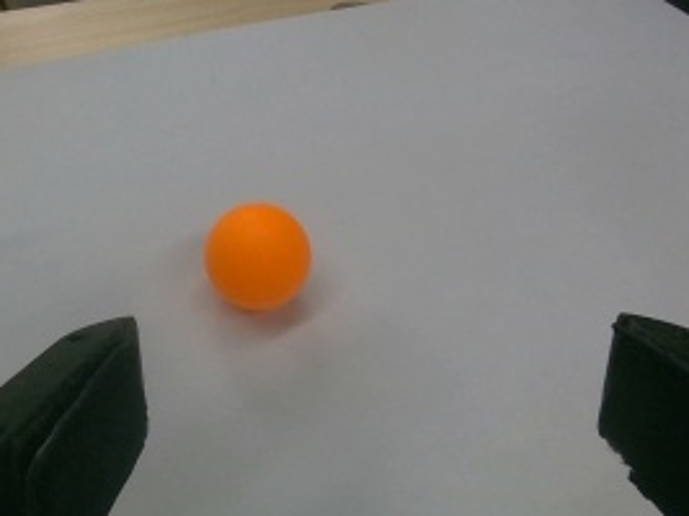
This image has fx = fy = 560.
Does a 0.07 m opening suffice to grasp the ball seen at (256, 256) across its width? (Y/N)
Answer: Y
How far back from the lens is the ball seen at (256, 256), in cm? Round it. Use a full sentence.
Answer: Seen from the camera, the ball seen at (256, 256) lies at a depth of 20 cm.
